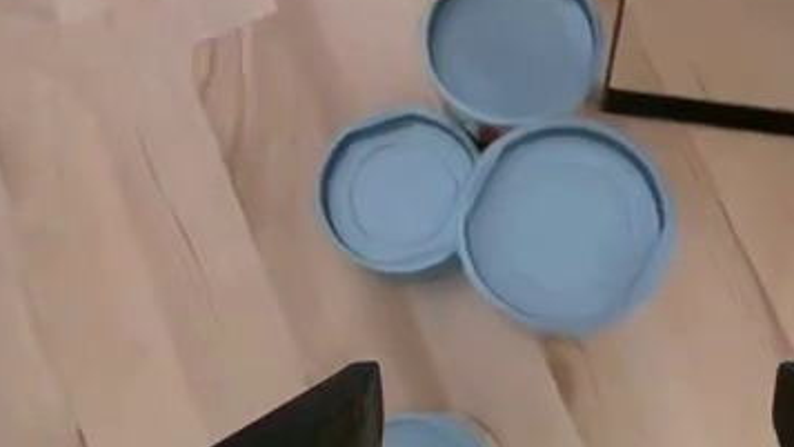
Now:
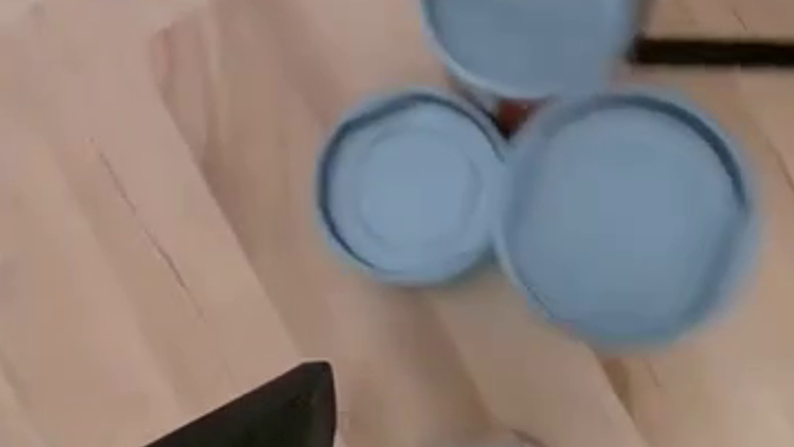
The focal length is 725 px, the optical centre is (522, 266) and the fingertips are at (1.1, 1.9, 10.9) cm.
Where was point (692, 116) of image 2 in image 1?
[628, 150]
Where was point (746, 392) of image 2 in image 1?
[672, 401]
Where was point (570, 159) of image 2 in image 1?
[524, 175]
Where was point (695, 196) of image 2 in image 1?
[624, 217]
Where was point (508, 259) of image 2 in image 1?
[467, 254]
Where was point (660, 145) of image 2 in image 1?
[598, 170]
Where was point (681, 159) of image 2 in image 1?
[615, 183]
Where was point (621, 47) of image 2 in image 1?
[590, 94]
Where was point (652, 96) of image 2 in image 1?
[596, 129]
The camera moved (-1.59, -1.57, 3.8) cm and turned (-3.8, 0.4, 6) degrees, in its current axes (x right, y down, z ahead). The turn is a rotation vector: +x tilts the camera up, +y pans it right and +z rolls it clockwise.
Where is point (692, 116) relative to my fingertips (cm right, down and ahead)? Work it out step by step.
Same point in image 1: (628, 150)
Lens distortion: small
Corrected for the turn = (628, 150) rotated by (3.8, -0.4, -6) degrees = (609, 90)
Shift in x = 609 - 692 = -83 px
Pixels from centre = 609 - 522 = 87 px
Depth = (focal length * move right - pixels from centre * move ahead) / shift = (725 * (-1.59) - 87 * 3.8) / (-83) = (-1152.75 - 330.6) / (-83) = -1483.35 / (-83) = 17.9 cm
Right of the camera = (x - centre x) * depth / focal length = (692 - 522) * 17.9 / 725 = 4.2 cm
Down from the camera = (y - centre y) * depth / focal length = (116 - 266) * 17.9 / 725 = -3.7 cm
From the fingertips = (right, down, depth) - fingertips = (4.2, -3.7, 17.9) - (1.1, 1.9, 10.9) = (3.1, -5.6, 7.0) cm
Between the fingers? no
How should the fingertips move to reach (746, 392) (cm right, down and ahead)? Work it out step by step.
Same point in image 1: (672, 401)
Lens distortion: small
Corrected for the turn = (672, 401) rotated by (3.8, -0.4, -6) degrees = (676, 336)
Shift in x = 676 - 746 = -70 px
Pixels from centre = 676 - 522 = 154 px
Depth = (focal length * move right - pixels from centre * move ahead) / shift = (725 * (-1.59) - 154 * 3.8) / (-70) = (-1152.75 - 585.2) / (-70) = -1737.95 / (-70) = 24.8 cm
Right of the camera = (x - centre x) * depth / focal length = (746 - 522) * 24.8 / 725 = 7.7 cm
Down from the camera = (y - centre y) * depth / focal length = (392 - 266) * 24.8 / 725 = 4.3 cm
From the fingertips = (right, down, depth) - fingertips = (7.7, 4.3, 24.8) - (1.1, 1.9, 10.9) = (6.6, 2.4, 13.9) cm
Between the fingers? no
